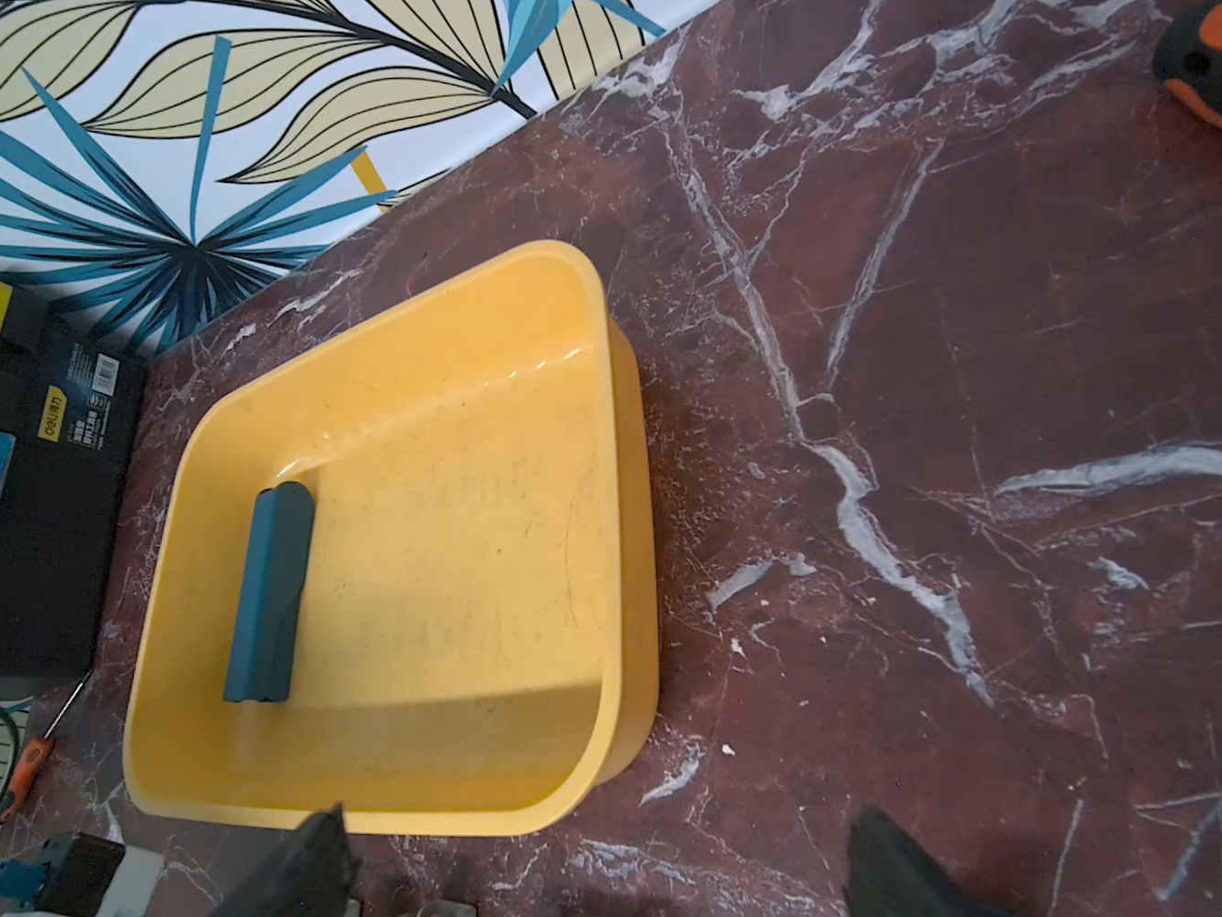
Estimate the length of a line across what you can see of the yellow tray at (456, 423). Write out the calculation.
Real size ≈ 25.1 cm
Edge pixels: (390, 310), (390, 832)
Apparent size = 832 - 310 = 522 px
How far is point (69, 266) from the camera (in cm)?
61.3
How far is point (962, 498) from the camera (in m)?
0.243
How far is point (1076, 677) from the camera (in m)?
0.210
